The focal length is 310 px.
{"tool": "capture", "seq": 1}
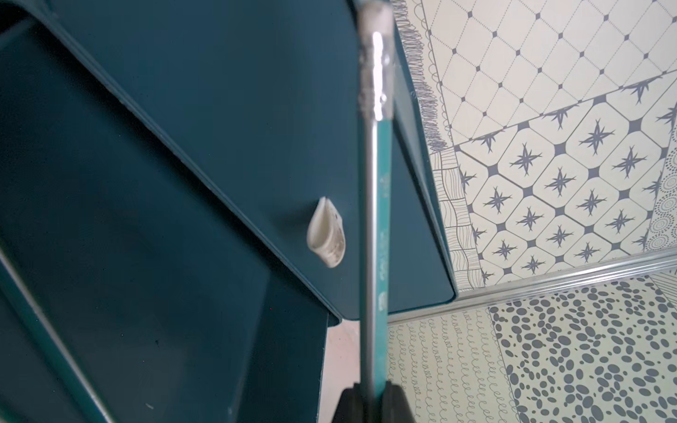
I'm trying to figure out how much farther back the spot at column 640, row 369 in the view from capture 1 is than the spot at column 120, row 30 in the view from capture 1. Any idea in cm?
Roughly 41.7 cm.
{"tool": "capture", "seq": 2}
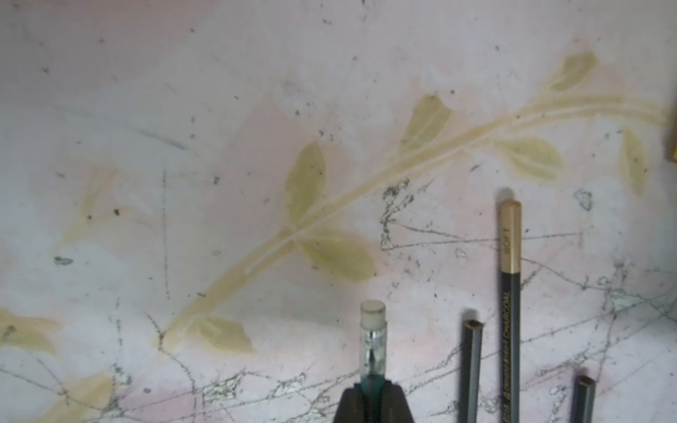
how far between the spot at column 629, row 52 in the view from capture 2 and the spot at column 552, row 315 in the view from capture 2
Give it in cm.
Roughly 9.8 cm.
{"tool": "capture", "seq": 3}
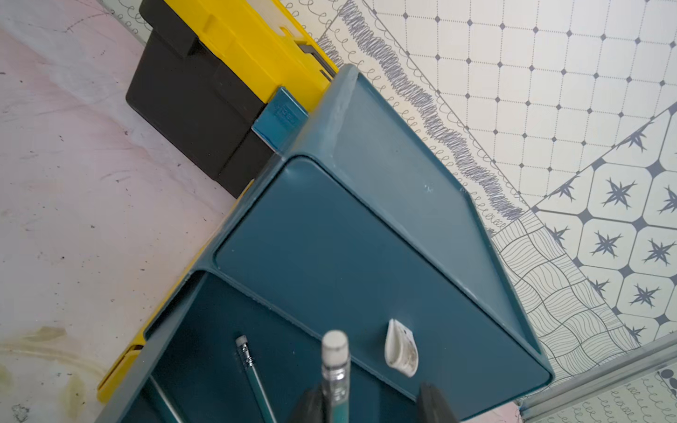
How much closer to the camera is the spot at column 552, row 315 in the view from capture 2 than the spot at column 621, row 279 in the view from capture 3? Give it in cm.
39.5 cm.
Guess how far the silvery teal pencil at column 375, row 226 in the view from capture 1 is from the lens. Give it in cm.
Roughly 7.3 cm.
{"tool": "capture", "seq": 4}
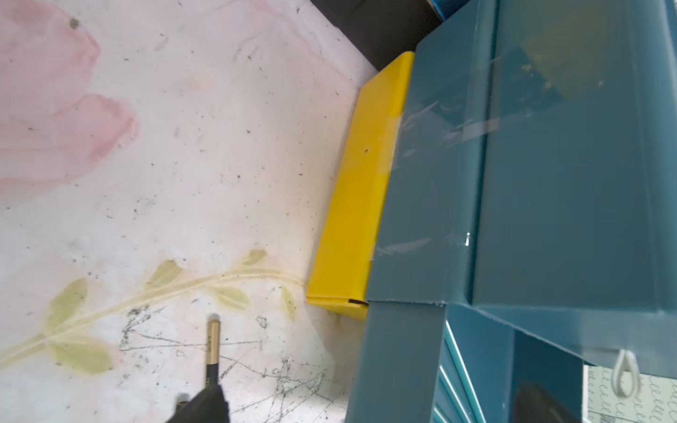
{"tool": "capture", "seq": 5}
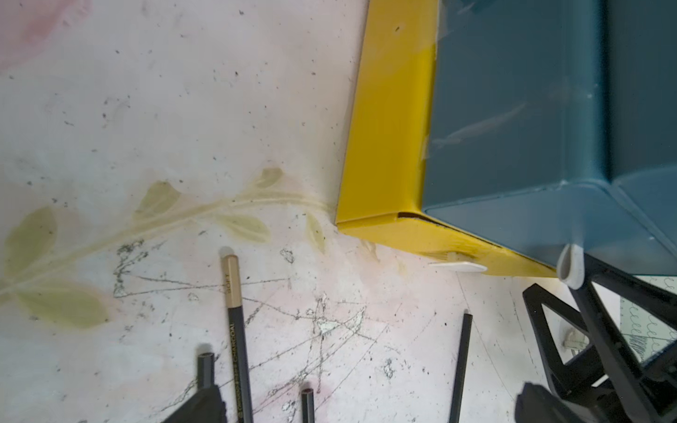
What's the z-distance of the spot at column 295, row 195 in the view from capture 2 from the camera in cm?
Roughly 11.0 cm.
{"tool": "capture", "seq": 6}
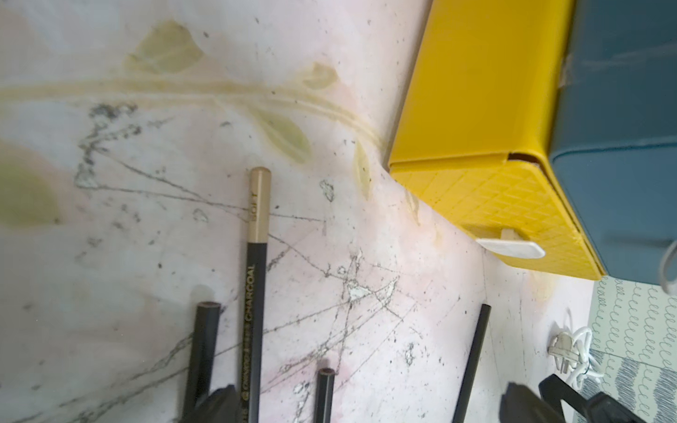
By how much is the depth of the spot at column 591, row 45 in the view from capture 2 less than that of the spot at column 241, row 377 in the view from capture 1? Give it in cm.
10.1 cm.
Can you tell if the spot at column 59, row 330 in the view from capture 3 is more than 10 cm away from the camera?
Yes.
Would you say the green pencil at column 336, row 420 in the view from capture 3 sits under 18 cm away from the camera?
Yes.
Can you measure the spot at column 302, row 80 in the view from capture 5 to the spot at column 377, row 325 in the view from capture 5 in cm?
Roughly 16.7 cm.
